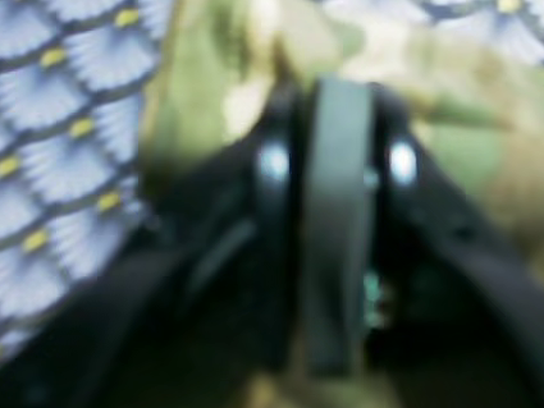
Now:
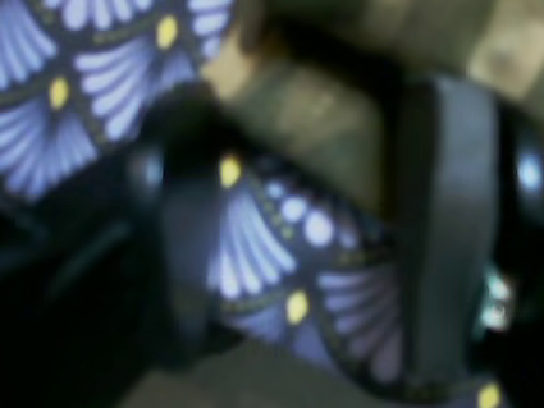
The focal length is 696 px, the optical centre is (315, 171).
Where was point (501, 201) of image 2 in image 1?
on the gripper
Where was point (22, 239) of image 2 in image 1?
on the gripper
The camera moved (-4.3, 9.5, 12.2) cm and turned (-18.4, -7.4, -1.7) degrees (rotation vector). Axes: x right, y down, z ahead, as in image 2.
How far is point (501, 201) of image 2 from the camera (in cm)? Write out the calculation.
Match in image 1: it moves with the camera, so can't triangulate
Estimated depth ≈ 8.7 cm
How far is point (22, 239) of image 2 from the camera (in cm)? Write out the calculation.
Match in image 1: it moves with the camera, so can't triangulate
Estimated depth ≈ 7.7 cm
